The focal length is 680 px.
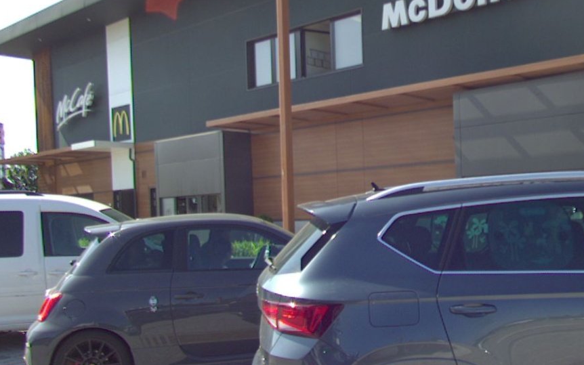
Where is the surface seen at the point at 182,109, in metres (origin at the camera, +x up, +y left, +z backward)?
(2.42, 3.70, -23.98)

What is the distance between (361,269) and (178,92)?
21.7 meters

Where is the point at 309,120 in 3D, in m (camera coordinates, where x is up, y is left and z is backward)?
(1.71, -0.54, -19.65)

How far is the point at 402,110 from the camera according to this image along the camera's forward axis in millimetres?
17348

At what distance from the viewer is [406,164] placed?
1717cm

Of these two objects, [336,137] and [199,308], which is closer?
[199,308]

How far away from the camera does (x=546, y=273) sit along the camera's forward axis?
10.1 feet

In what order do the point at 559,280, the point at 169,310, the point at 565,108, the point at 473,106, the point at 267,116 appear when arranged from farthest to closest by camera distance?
1. the point at 267,116
2. the point at 473,106
3. the point at 565,108
4. the point at 169,310
5. the point at 559,280

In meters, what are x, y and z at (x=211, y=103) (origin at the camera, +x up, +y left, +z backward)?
(2.51, 2.61, -22.99)

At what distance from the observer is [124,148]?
26.1m

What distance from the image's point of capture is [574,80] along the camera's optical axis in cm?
1300

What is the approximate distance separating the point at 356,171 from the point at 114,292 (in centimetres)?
1316

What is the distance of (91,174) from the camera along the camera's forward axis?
28.5 metres

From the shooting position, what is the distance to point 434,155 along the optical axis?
16602mm

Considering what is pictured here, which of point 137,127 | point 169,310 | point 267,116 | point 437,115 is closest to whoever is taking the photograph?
point 169,310

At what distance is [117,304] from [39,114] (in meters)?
27.9

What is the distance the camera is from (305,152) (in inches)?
779

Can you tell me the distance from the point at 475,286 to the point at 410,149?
14225 mm

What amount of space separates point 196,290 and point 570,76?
10075 millimetres

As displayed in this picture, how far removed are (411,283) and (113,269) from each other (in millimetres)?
3398

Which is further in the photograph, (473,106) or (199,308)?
(473,106)

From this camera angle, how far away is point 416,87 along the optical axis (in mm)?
15070

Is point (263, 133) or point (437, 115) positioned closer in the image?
point (437, 115)
